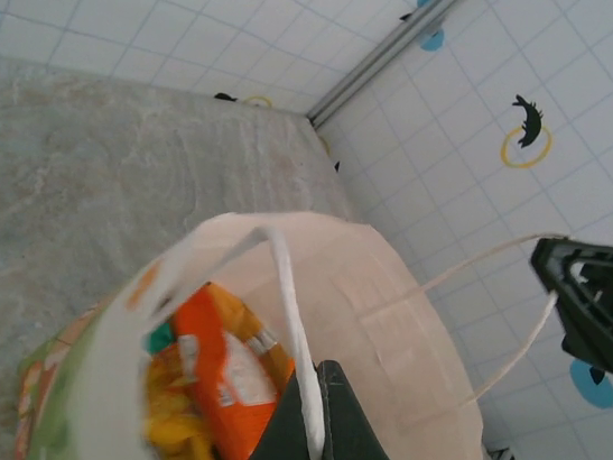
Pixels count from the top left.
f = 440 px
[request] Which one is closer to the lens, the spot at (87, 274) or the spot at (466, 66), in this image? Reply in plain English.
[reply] Weighing the spot at (87, 274) against the spot at (466, 66) for camera distance, the nearer is the spot at (87, 274).
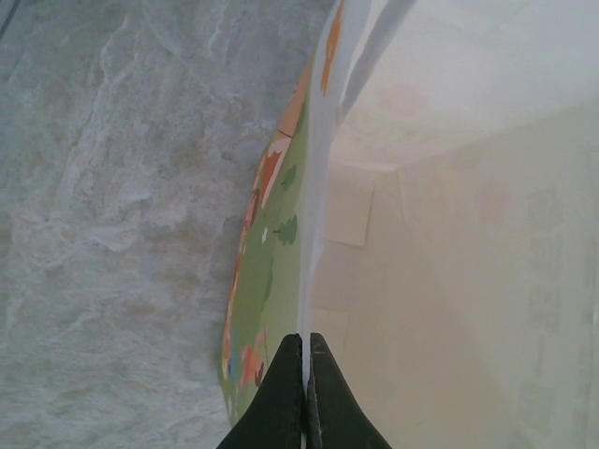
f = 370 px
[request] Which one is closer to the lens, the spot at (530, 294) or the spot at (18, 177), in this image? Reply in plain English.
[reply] Weighing the spot at (530, 294) against the spot at (18, 177) for camera distance, the nearer is the spot at (530, 294).
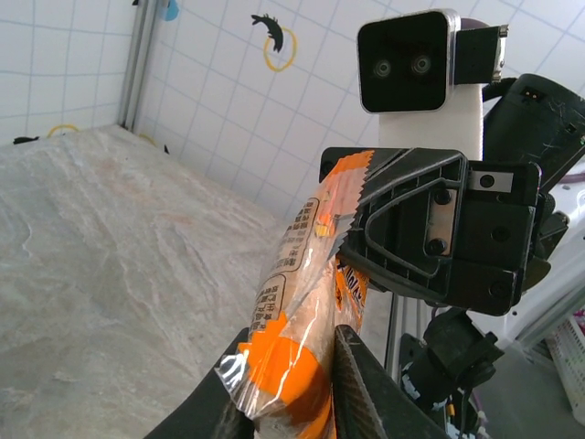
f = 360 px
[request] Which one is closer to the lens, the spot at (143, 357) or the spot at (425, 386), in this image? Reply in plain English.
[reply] Weighing the spot at (143, 357) against the spot at (425, 386) for camera distance, the nearer is the spot at (143, 357).
